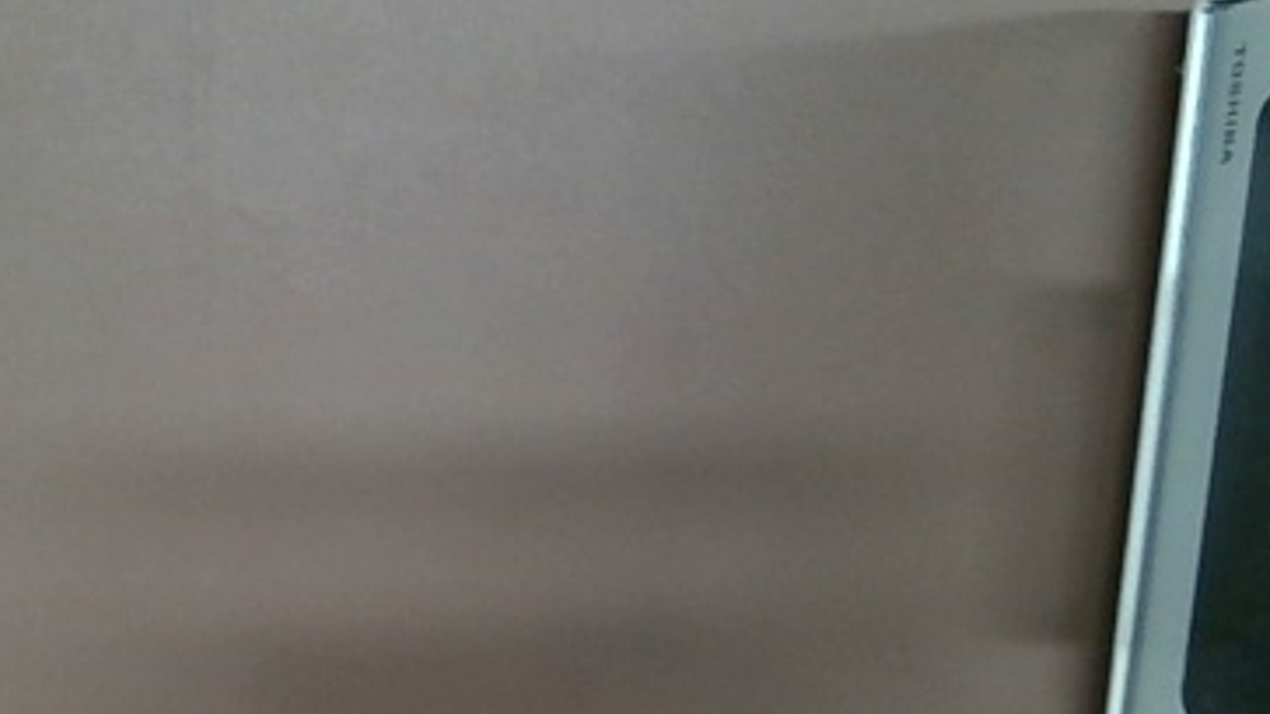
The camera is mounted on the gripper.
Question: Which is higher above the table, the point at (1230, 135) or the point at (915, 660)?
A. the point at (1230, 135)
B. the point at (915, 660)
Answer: A

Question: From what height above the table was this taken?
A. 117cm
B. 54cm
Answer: B

